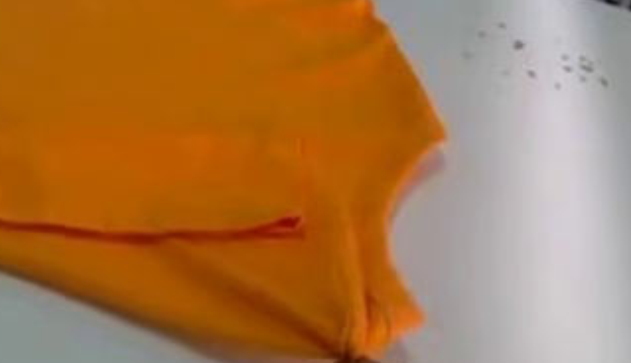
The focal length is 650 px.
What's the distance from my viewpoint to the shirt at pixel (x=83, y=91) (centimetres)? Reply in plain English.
The camera sees the shirt at pixel (x=83, y=91) at a depth of 34.3 cm.
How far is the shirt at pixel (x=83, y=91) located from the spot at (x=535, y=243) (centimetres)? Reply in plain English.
distance from the shirt at pixel (x=83, y=91) to the spot at (x=535, y=243) is roughly 24.9 cm
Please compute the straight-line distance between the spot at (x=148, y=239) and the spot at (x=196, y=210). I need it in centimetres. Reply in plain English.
The 3D distance between the spot at (x=148, y=239) and the spot at (x=196, y=210) comes to 2.5 cm.
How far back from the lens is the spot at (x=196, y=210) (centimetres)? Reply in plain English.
In this image, the depth of the spot at (x=196, y=210) is roughly 28.8 cm.
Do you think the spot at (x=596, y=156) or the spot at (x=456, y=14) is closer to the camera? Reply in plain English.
In this photo, of the spot at (x=596, y=156) and the spot at (x=456, y=14), the one closer to the camera is the spot at (x=596, y=156).
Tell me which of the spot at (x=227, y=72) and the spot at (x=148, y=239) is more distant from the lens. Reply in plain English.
Of the spot at (x=227, y=72) and the spot at (x=148, y=239), the one with the larger depth is the spot at (x=227, y=72).
